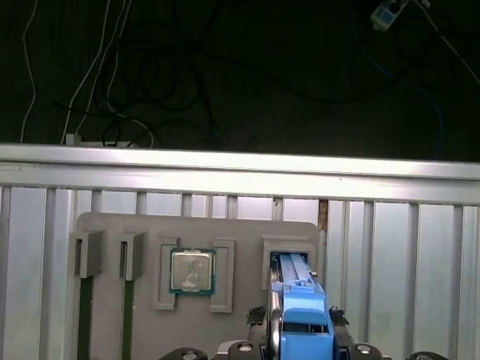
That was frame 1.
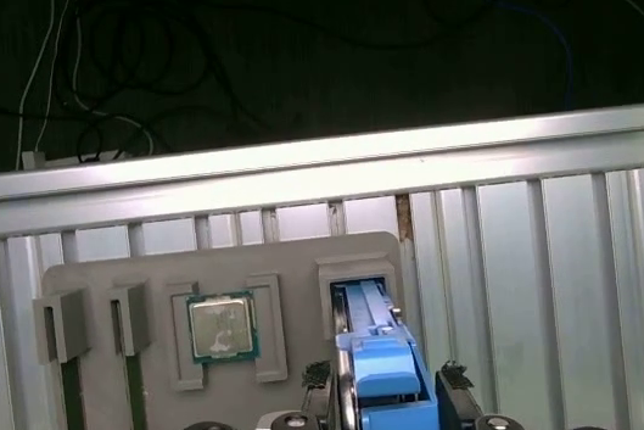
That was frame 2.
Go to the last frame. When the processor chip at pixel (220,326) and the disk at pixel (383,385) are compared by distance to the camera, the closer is the disk.
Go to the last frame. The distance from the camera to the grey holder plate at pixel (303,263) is 28 cm.
